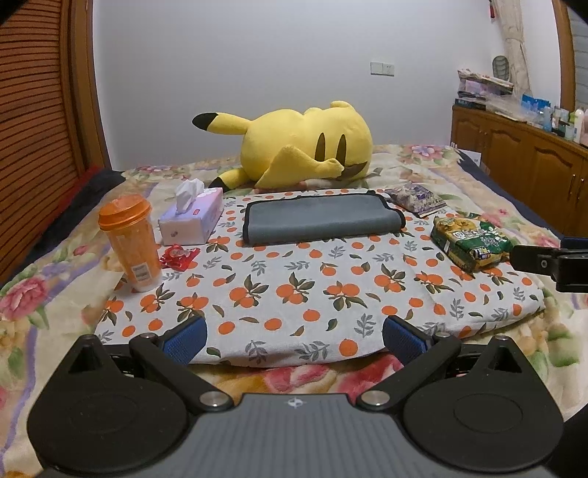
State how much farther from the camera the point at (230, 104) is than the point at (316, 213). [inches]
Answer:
40.0 inches
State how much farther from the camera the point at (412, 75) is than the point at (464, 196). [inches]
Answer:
31.8 inches
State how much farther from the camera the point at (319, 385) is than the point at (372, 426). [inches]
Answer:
8.6 inches
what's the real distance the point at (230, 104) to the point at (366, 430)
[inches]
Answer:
74.1 inches
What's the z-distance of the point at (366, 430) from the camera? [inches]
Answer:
1.9 inches
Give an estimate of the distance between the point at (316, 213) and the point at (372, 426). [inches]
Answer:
20.3 inches
